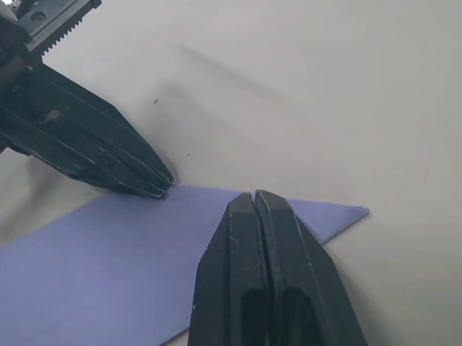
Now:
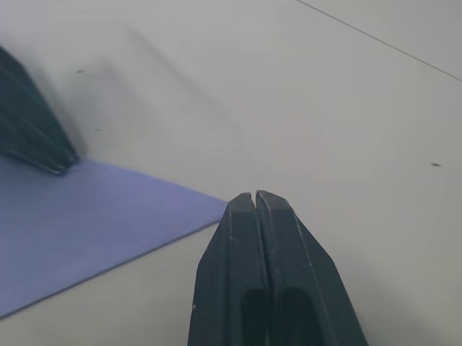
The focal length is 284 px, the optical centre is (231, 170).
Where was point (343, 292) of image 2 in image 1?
on the gripper
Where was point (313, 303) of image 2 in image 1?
on the gripper
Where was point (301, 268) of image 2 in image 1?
on the gripper
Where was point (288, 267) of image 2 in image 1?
on the gripper
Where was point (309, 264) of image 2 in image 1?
on the gripper
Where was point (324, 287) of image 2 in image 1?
on the gripper
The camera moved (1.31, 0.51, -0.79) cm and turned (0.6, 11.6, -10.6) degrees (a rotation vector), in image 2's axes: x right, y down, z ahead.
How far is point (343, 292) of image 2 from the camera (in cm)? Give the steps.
Same point in image 1: it moves with the camera, so can't triangulate
Estimated depth ≈ 5.9 cm
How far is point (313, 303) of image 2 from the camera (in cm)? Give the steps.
Same point in image 1: it moves with the camera, so can't triangulate
Estimated depth ≈ 5.5 cm
